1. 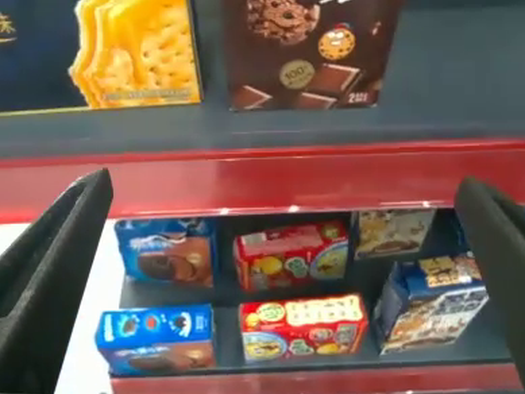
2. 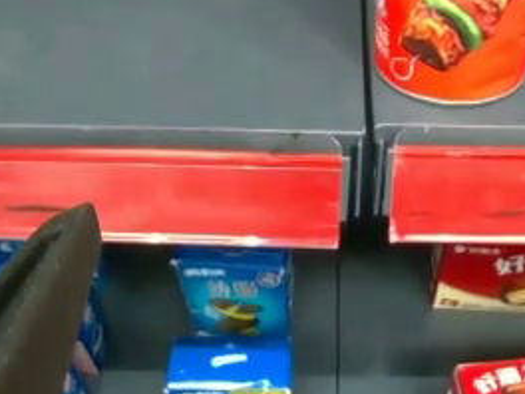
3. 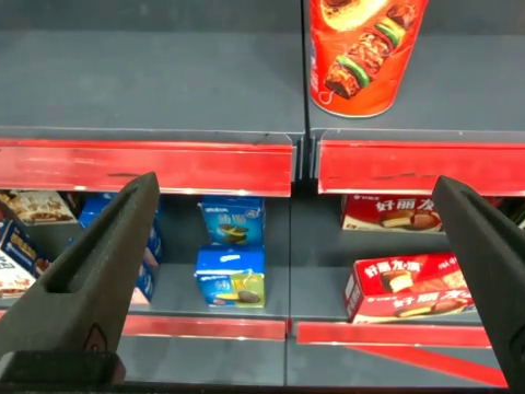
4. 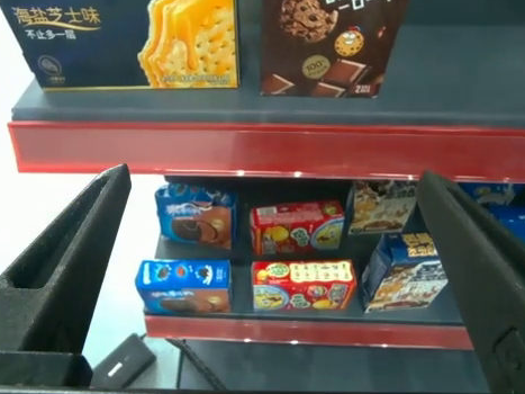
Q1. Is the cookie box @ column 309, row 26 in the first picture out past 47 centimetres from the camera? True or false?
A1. false

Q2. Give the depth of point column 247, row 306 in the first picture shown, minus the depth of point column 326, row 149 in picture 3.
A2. 26.7 centimetres

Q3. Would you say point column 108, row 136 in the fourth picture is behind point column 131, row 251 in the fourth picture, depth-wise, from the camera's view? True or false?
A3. false

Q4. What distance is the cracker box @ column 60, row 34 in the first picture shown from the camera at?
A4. about 23.4 centimetres

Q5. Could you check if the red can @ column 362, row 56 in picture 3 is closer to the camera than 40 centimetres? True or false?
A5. true

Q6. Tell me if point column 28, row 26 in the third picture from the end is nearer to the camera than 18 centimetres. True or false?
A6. false

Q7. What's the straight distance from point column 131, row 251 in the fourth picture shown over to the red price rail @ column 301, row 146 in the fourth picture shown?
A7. about 108.5 centimetres

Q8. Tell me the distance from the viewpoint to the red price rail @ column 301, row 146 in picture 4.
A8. about 27.4 centimetres

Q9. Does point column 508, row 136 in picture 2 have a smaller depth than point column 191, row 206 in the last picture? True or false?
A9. true

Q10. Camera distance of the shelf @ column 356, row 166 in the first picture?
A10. about 25.8 centimetres

